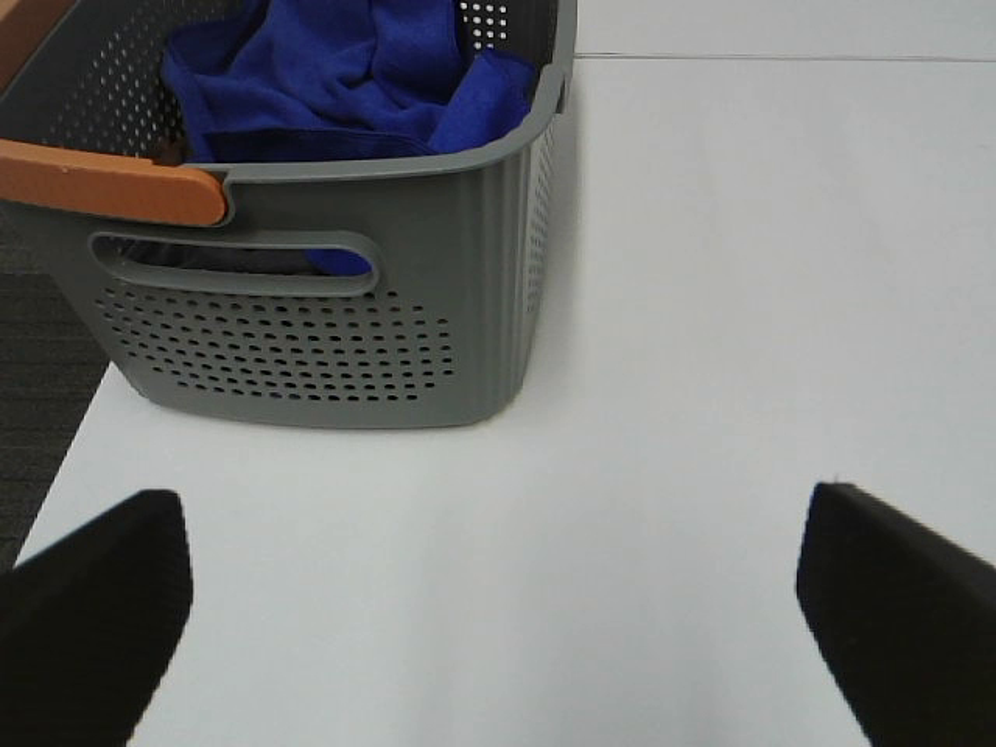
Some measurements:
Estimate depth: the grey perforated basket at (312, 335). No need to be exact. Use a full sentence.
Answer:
The picture puts the grey perforated basket at a depth of 14 inches.
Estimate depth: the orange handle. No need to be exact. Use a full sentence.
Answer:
The picture puts the orange handle at a depth of 11 inches.
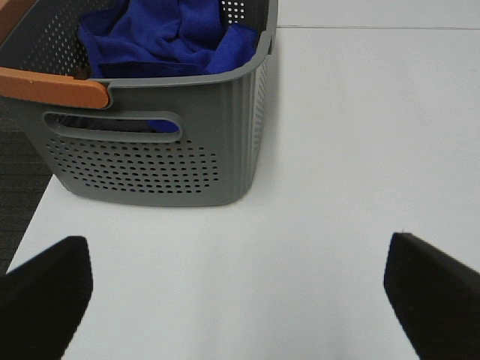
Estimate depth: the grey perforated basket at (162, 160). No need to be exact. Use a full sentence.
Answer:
The picture puts the grey perforated basket at a depth of 14 inches.
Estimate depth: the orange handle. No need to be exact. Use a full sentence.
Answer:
The picture puts the orange handle at a depth of 11 inches.
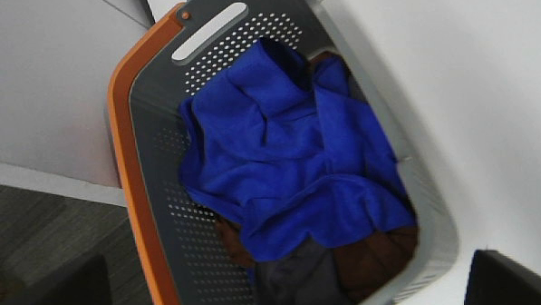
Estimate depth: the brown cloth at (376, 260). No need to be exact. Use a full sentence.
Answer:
The picture puts the brown cloth at (376, 260) at a depth of 18 inches.
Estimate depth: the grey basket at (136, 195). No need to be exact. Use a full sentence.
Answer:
The picture puts the grey basket at (136, 195) at a depth of 18 inches.
